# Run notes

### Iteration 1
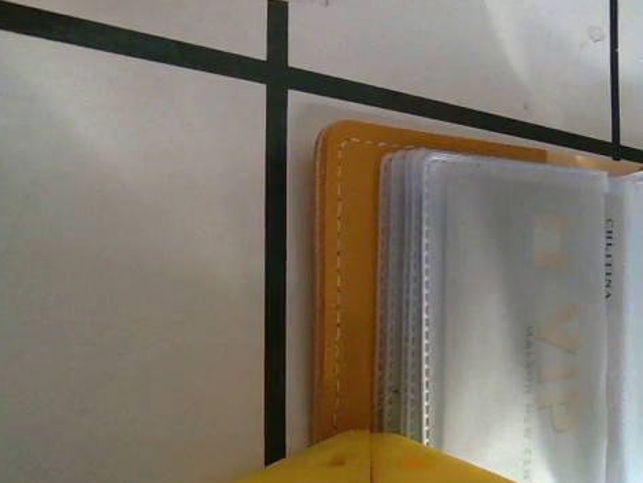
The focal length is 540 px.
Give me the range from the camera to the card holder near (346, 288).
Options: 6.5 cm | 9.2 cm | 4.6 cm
9.2 cm
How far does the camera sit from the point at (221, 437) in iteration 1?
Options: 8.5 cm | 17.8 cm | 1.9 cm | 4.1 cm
8.5 cm
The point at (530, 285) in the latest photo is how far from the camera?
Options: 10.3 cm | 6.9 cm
10.3 cm

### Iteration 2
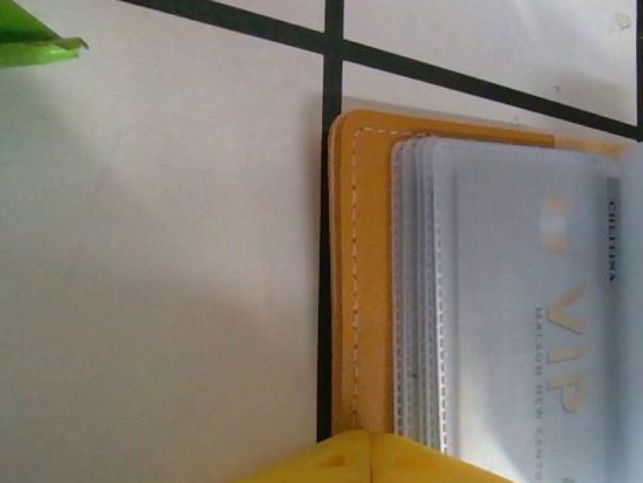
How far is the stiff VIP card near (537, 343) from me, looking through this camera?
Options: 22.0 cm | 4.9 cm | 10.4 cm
10.4 cm
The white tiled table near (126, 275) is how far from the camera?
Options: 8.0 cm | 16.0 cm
8.0 cm

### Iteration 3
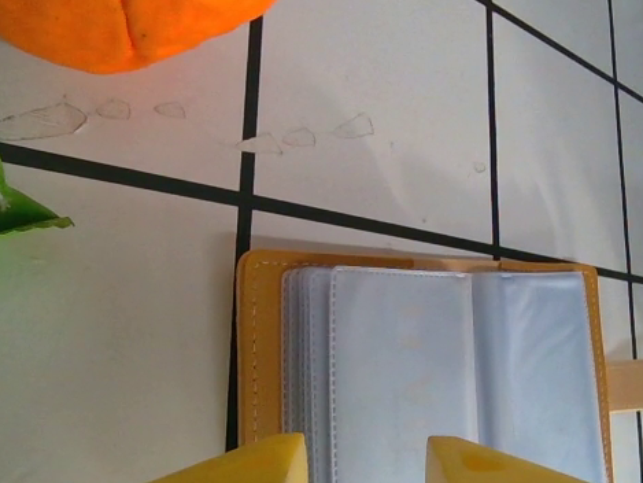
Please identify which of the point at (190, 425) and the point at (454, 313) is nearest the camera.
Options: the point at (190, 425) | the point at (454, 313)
the point at (190, 425)

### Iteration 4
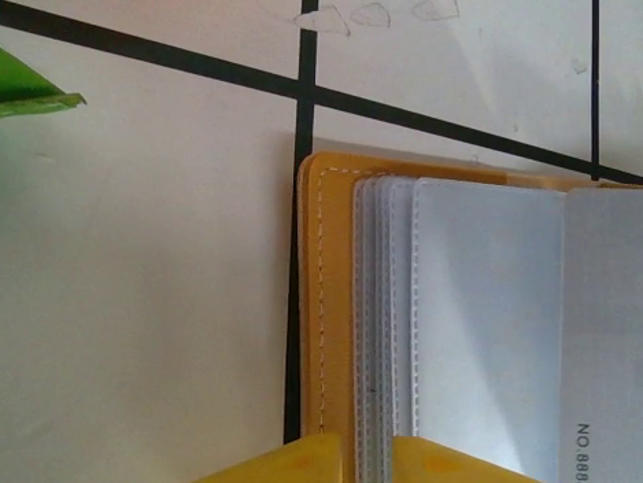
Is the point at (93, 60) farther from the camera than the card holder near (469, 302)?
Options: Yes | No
No
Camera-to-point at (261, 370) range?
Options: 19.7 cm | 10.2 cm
10.2 cm
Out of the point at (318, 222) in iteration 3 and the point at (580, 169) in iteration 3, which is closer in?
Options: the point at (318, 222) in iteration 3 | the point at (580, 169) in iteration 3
the point at (318, 222) in iteration 3
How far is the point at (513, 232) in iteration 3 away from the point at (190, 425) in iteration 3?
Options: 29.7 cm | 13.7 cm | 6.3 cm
13.7 cm
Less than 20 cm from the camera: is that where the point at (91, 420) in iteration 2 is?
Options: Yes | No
Yes
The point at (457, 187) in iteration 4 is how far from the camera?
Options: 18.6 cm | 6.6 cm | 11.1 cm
11.1 cm
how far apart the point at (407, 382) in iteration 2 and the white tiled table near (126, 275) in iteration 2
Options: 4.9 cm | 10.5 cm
4.9 cm
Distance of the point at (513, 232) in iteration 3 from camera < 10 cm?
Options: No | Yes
No
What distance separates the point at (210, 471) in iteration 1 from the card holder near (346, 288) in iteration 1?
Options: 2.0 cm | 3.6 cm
3.6 cm
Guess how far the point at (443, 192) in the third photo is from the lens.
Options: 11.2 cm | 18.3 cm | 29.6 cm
18.3 cm
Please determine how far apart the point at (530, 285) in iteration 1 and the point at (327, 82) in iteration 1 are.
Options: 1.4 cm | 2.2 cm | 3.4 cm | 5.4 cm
5.4 cm
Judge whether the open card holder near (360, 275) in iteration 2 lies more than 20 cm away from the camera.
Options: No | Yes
No
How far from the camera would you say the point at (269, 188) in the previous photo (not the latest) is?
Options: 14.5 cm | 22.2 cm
14.5 cm
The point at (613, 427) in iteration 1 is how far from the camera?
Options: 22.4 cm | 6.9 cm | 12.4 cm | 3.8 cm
12.4 cm
